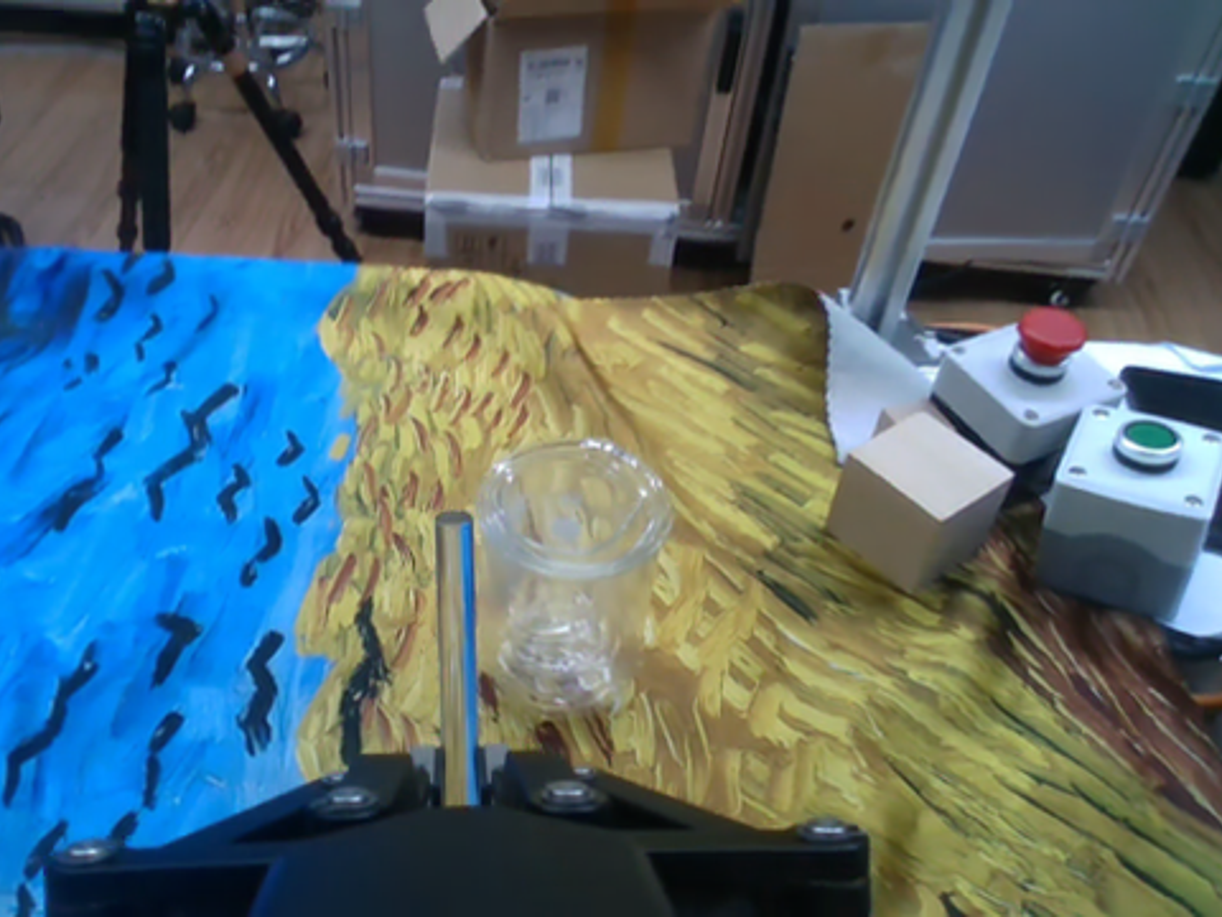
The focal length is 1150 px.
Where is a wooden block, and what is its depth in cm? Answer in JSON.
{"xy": [920, 495], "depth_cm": 57.4}
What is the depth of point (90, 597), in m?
0.587
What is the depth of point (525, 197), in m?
1.734
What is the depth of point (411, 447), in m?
0.674
